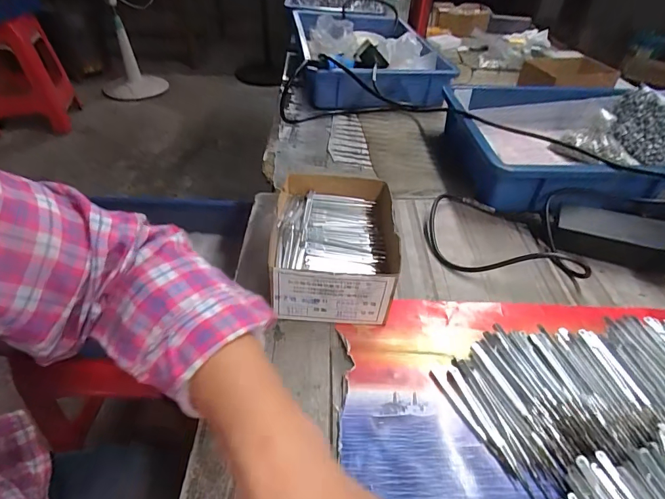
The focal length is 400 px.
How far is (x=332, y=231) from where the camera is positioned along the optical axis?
44.4cm

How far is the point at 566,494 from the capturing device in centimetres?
27.9

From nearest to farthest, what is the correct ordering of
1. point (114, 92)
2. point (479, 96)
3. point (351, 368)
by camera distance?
point (351, 368)
point (479, 96)
point (114, 92)

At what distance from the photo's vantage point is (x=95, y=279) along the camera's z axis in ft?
0.849

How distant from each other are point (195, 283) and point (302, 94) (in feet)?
1.952

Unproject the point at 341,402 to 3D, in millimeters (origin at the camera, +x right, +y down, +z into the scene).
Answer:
(7, 126, 326)

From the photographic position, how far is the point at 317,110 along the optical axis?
2.411 feet

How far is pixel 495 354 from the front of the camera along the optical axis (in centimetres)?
34.9

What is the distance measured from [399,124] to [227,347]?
1.950 ft

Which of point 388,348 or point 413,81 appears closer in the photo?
point 388,348

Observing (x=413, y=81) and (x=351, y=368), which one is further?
(x=413, y=81)

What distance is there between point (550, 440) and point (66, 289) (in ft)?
1.179

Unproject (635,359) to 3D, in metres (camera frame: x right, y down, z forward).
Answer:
(0.261, 0.095, 0.339)

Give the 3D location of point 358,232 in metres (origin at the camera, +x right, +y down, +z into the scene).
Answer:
(0.029, -0.020, 0.446)

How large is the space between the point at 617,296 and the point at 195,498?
45.1 centimetres

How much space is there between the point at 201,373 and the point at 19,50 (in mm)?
1905

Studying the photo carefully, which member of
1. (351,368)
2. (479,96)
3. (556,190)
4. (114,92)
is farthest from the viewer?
(114,92)

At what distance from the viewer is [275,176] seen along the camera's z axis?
0.566m

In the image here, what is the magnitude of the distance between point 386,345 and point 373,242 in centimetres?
11.7

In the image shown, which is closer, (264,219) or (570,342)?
(570,342)

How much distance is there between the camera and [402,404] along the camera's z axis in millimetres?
328

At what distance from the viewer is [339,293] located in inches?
14.05

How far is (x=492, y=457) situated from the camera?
30.2cm
